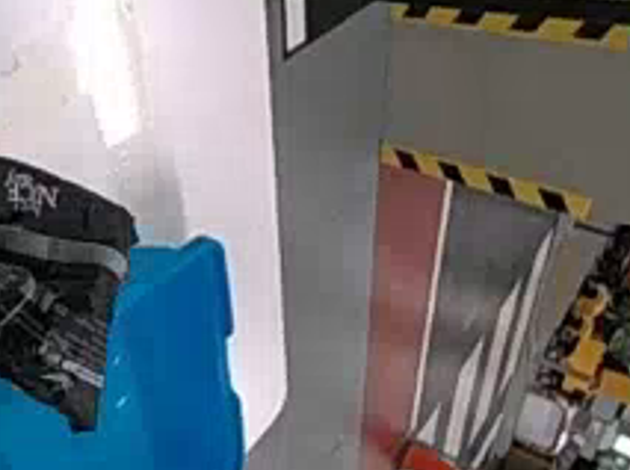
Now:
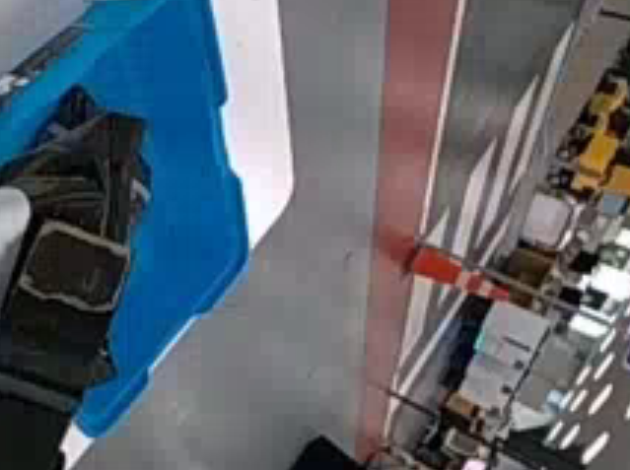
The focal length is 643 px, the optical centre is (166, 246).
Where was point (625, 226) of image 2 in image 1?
[621, 432]
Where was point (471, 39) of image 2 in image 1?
[456, 244]
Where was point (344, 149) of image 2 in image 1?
[336, 340]
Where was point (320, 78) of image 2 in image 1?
[314, 273]
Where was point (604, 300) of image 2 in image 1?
out of view
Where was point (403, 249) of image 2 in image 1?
[394, 444]
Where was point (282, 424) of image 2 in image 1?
out of view
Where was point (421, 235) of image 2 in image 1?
[412, 430]
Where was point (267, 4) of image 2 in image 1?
[270, 241]
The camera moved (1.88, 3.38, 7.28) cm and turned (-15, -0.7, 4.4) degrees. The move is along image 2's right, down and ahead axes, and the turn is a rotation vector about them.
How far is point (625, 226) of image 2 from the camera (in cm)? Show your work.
In image 1: (621, 432)
Lens distortion: too large to triangulate
Depth ≈ 871.1 cm
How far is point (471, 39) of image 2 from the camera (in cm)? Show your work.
In image 1: (456, 244)
Lens distortion: small
Without the rotation = (456, 244) rotated by (15, 0.7, -4.4) degrees = (470, 47)
Disparity in y = 47 − 39 = 8 px, too small to triangulate
Depth ≈ 379.4 cm
